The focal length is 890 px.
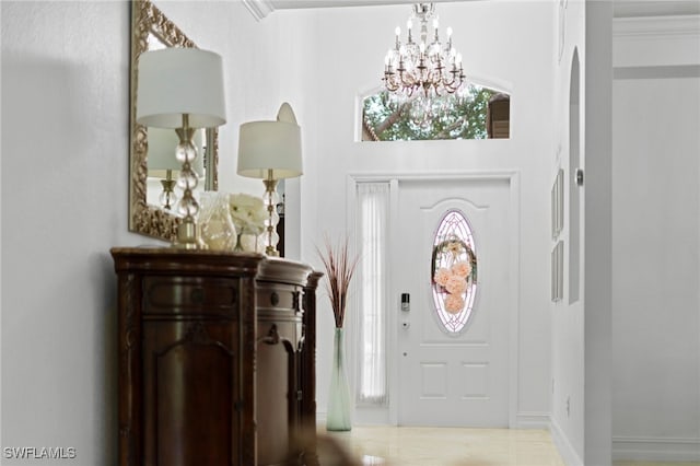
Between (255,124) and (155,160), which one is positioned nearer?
(155,160)

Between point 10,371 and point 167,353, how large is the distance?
2.16 ft

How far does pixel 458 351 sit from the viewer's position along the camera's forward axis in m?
7.46

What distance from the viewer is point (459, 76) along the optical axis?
662cm

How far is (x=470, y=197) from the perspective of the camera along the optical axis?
24.8 ft

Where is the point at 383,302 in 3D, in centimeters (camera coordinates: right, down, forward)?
(28, 59, 754)

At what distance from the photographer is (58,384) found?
2707mm

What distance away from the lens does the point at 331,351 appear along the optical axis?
7.50 m

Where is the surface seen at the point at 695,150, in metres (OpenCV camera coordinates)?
(2.41, -0.58, 6.22)

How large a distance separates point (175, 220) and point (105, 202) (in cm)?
68

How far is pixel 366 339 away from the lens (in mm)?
7527

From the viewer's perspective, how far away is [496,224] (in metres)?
7.52

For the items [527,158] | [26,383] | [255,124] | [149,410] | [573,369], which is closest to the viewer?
[26,383]

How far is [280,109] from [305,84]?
1138 millimetres

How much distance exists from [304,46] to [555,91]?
206cm

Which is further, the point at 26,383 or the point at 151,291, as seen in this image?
the point at 151,291

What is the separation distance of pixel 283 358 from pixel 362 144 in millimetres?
4005

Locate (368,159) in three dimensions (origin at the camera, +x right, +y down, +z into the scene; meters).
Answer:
(0.15, -0.63, 7.60)

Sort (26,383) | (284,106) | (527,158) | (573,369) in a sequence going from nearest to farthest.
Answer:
(26,383), (573,369), (284,106), (527,158)

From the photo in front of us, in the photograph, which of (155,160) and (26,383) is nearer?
(26,383)

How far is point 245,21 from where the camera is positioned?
5328 mm

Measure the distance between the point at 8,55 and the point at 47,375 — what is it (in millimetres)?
934

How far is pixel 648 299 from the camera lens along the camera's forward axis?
6.19 m
